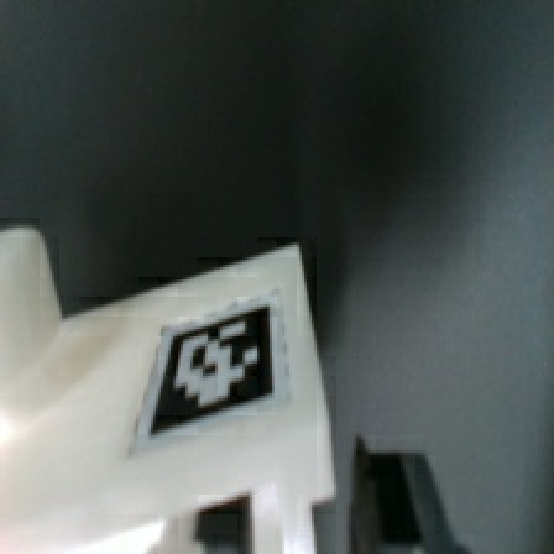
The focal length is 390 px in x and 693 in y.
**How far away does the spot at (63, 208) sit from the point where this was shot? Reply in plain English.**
3.6 in from the camera.

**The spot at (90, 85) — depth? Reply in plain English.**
Somewhere near 3.4 in.

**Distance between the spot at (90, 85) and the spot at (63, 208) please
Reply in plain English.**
The distance is about 0.7 in.

